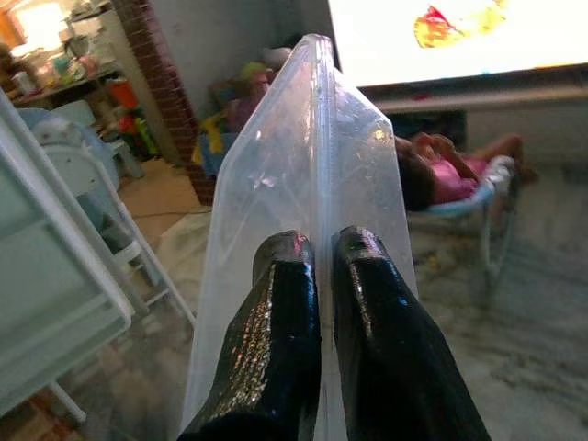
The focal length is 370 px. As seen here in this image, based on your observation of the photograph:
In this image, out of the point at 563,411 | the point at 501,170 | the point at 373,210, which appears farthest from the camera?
the point at 501,170

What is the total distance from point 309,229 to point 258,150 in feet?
0.235

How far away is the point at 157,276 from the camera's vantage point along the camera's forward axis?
45.82 inches

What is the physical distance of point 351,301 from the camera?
0.231 feet

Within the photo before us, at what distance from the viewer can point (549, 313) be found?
3.157 feet

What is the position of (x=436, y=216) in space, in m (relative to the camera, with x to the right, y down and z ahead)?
(0.367, 0.002, 0.938)

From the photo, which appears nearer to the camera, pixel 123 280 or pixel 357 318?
pixel 357 318

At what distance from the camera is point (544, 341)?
35.76 inches

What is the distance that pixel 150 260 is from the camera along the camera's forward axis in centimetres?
111.9

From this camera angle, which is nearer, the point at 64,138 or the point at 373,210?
the point at 373,210

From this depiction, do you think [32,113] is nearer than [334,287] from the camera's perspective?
No

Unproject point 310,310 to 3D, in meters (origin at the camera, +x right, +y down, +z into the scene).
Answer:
(0.003, 0.017, 0.066)

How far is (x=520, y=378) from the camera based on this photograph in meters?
0.861

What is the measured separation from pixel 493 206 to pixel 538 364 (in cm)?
40.8

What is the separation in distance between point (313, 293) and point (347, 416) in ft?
0.079

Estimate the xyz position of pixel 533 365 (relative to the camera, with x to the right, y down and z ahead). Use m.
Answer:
(0.573, 0.354, 0.874)

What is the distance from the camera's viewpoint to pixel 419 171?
92.8 cm

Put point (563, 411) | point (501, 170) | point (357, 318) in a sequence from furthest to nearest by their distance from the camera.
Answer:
point (501, 170)
point (563, 411)
point (357, 318)

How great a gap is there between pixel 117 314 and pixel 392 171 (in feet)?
3.025

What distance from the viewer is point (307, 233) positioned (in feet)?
0.327

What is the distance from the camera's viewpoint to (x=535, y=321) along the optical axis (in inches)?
37.56

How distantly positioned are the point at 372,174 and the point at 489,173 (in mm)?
1077

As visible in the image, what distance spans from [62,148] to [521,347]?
1216 mm
